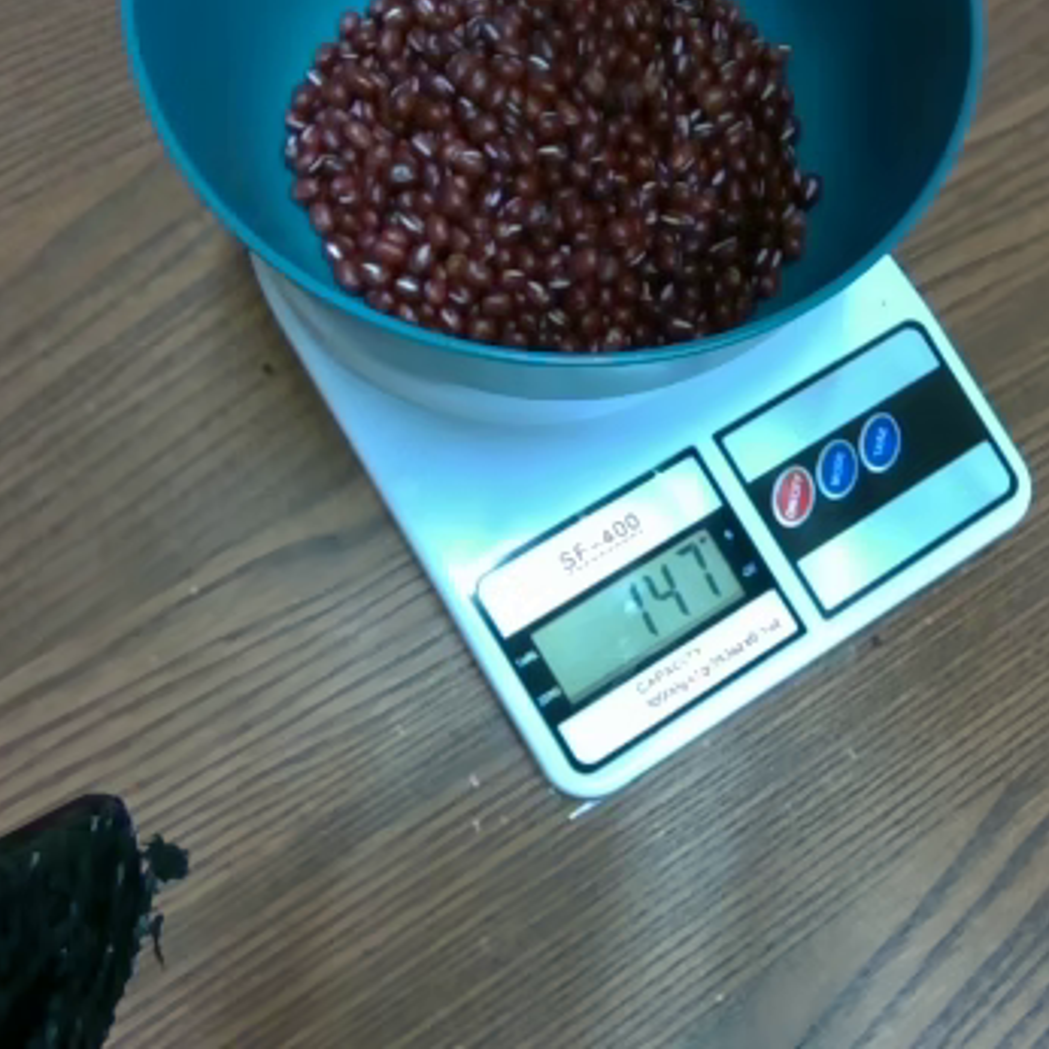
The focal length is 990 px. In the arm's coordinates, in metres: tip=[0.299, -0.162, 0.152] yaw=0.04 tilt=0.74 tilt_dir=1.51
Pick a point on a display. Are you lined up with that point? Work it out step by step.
Display: pixel (668, 595)
Where the gripper would land, going straight down: (566, 816)
Offset right in the picture ≈ 0.024 m
Offset up in the picture ≈ 0.054 m
Picture right, in the arm's axes = (cos(yaw), sin(yaw)) = (cos(0.04), sin(0.04)) = (0.999, 0.040)
Picture up, in the arm's axes = (-sin(yaw), cos(yaw)) = (-0.040, 0.999)
Move = offset right × picture right + offset up × picture up = 0.024 × (0.999, 0.040) + 0.054 × (-0.040, 0.999) = (0.022, 0.055) m
Target = tip + move = (0.299, -0.162) + (0.022, 0.055) = (0.321, -0.107) m
Distance to move = √(0.022² + 0.055²) = 0.059 m
Lined up (within 0.02 m)? 0.059 ≥ 0.02, so no
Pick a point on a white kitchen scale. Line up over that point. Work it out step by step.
White kitchen scale: pixel (674, 535)
Where the gripper would land, going straight down: (566, 816)
Offset right in the picture ≈ 0.025 m
Offset up in the picture ≈ 0.069 m
Picture right, in the arm's axes = (cos(yaw), sin(yaw)) = (cos(0.04), sin(0.04)) = (0.999, 0.040)
Picture up, in the arm's axes = (-sin(yaw), cos(yaw)) = (-0.040, 0.999)
Move = offset right × picture right + offset up × picture up = 0.025 × (0.999, 0.040) + 0.069 × (-0.040, 0.999) = (0.022, 0.070) m
Target = tip + move = (0.299, -0.162) + (0.022, 0.070) = (0.321, -0.092) m
Distance to move = √(0.022² + 0.070²) = 0.073 m
Lined up before moving (within 0.02 m)? 0.073 ≥ 0.02, so no
